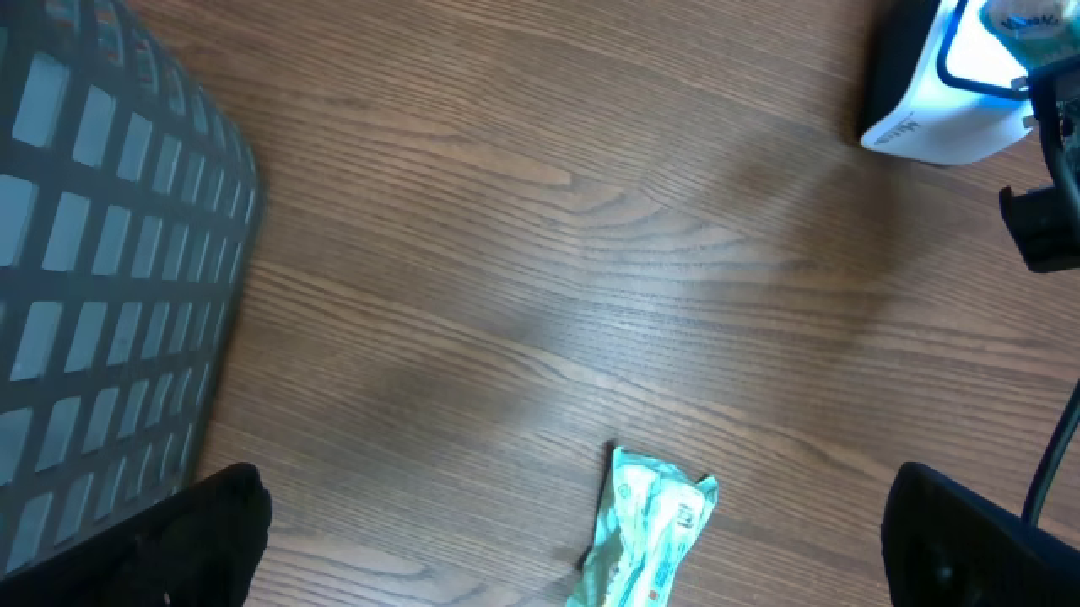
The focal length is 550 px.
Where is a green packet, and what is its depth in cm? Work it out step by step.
Position in the image: (658, 506)
Endpoints: (595, 527), (684, 555)
Size in pixels = sqrt((684 - 595)^2 + (555 - 527)^2) = 93 px
Real size ≈ 5.9 cm
Depth = focal length * real size / size in pixels = 550 * 5.9 / 93 = 34.9 cm
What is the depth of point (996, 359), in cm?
40.0
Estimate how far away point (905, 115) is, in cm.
34.9
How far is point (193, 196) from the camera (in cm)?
25.0
